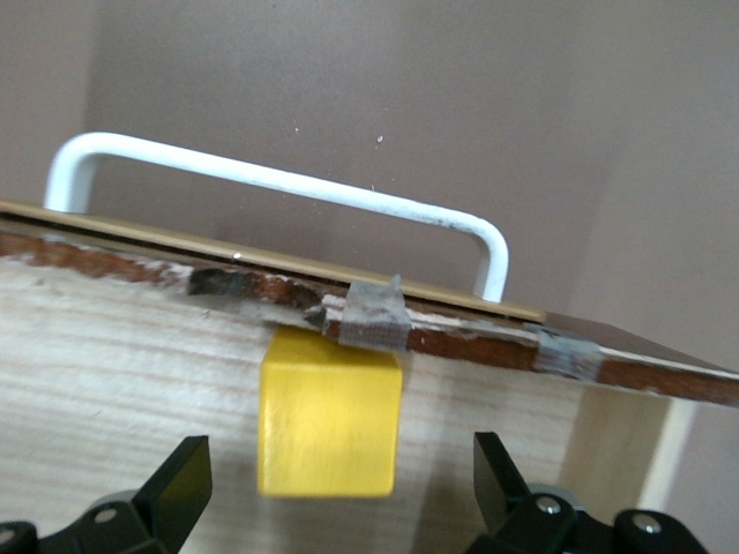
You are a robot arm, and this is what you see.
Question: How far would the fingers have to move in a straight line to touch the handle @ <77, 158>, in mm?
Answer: 133 mm

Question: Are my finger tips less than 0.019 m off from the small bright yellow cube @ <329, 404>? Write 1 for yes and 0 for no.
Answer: 0

